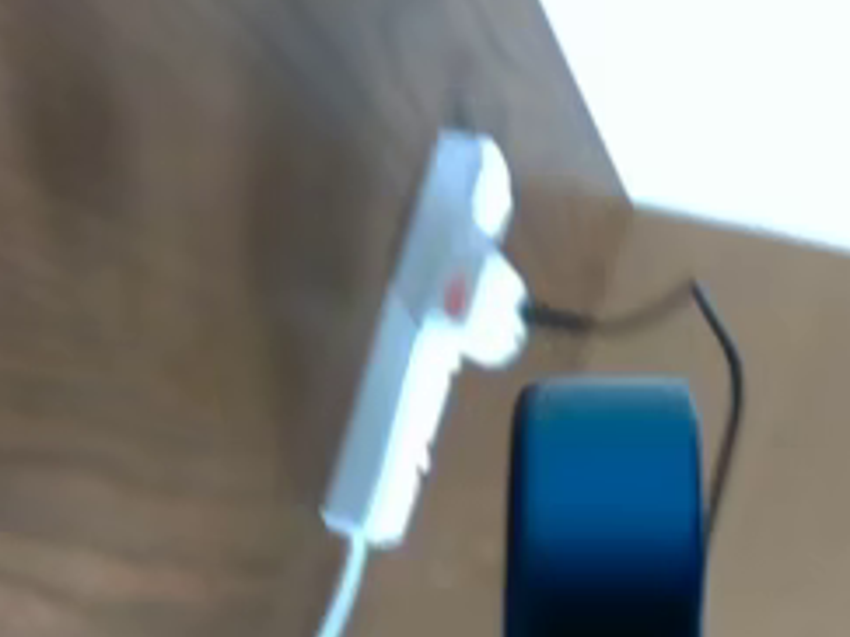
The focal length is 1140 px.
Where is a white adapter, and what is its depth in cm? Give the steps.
Position in the image: (452, 316)
Edge pixels: (383, 548), (503, 160)
Apparent size = sqrt((503 - 383)^2 + (548 - 160)^2) = 406 px
Real size: about 20.5 cm
Depth = focal length * real size / apparent size = 1140 * 20.5 / 406 = 57.6 cm
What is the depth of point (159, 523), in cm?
41.4
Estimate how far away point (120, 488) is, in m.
0.386
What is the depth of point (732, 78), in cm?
68.6
